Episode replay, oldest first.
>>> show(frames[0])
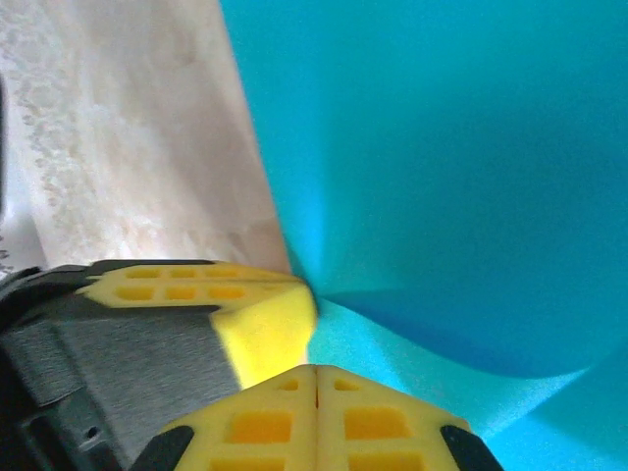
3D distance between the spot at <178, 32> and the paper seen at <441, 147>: 11.2 cm.
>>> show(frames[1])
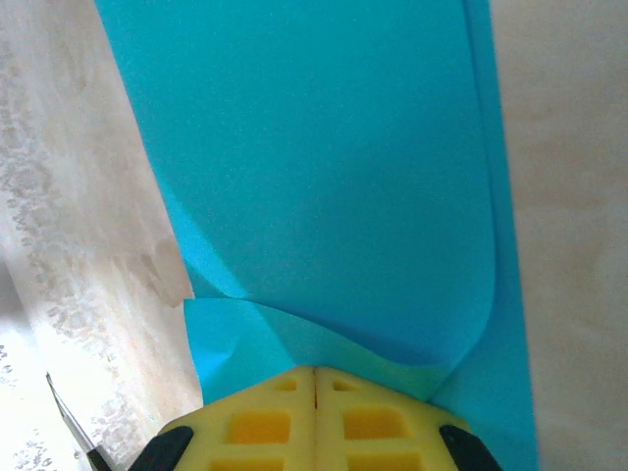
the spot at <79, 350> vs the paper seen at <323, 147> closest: The paper seen at <323, 147>.
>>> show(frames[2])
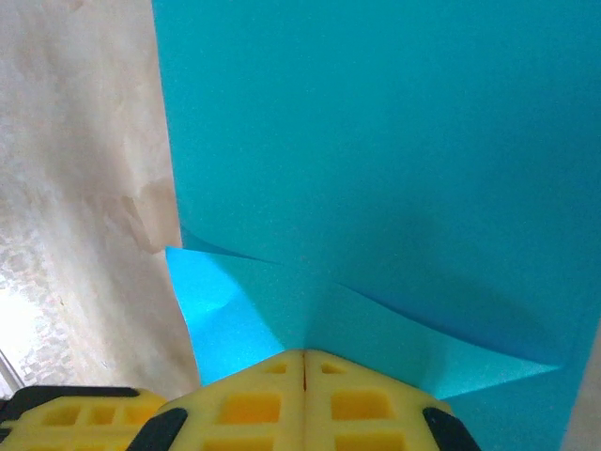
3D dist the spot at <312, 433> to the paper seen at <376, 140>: 5.0 cm.
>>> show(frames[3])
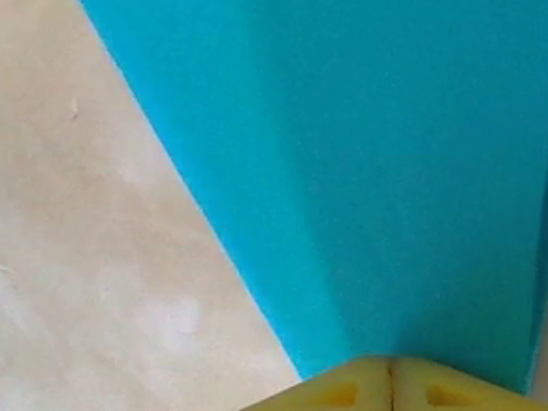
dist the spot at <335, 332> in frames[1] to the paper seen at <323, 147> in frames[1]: 3.9 cm.
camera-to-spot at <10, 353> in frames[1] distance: 57.4 cm.
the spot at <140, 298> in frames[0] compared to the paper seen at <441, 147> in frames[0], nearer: The paper seen at <441, 147> in frames[0].
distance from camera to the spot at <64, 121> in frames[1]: 16.7 cm.
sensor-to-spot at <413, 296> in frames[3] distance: 9.0 cm.
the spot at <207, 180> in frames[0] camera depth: 15.7 cm.
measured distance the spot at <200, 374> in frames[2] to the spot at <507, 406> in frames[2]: 10.2 cm.
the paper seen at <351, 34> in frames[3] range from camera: 8.6 cm.
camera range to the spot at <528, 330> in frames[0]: 7.9 cm.
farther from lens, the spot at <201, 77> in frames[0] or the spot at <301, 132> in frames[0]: The spot at <201, 77> in frames[0].
